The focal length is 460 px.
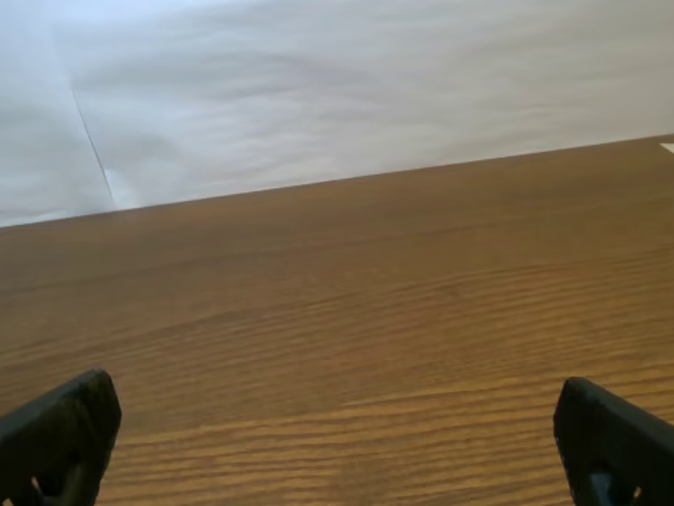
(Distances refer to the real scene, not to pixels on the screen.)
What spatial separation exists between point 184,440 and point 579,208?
0.463 metres

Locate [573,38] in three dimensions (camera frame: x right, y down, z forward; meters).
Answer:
(0.299, -0.270, 0.581)

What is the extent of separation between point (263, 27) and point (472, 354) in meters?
0.426

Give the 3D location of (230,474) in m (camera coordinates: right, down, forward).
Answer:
(-0.064, 0.134, 0.276)

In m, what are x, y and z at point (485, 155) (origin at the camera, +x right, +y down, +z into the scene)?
(0.209, -0.138, 0.651)

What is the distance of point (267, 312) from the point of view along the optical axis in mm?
407

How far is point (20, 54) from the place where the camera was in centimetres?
51.2

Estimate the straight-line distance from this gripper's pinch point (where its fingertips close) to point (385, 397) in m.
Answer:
0.231

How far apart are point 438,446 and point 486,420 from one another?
0.123ft

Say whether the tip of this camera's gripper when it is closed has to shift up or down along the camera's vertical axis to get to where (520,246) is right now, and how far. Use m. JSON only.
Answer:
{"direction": "up", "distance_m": 0.038}

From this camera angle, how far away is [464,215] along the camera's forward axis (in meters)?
0.523

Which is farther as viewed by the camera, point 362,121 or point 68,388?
point 362,121

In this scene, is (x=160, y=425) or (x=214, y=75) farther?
(x=214, y=75)

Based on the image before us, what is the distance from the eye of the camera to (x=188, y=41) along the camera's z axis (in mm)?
526

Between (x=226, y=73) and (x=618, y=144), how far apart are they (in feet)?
1.812

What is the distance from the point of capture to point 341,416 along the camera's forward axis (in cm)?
30.5

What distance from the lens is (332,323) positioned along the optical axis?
0.387 meters

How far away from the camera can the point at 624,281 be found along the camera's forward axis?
1.313 ft

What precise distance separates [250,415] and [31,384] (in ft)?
0.613

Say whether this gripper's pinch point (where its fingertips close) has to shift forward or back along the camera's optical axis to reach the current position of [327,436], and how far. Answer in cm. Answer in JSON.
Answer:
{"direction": "forward", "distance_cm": 19.4}

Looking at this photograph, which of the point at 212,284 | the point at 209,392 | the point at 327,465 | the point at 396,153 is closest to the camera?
the point at 327,465

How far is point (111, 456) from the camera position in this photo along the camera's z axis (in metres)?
0.294

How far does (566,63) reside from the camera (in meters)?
0.597

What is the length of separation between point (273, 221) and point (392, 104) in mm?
217

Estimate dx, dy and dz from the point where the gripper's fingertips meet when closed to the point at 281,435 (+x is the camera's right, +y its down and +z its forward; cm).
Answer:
(-3.6, 8.7, 19.8)

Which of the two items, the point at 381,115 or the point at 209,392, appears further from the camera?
the point at 381,115

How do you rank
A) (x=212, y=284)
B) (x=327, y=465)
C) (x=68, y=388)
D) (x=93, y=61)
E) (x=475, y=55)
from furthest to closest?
(x=475, y=55), (x=93, y=61), (x=212, y=284), (x=327, y=465), (x=68, y=388)
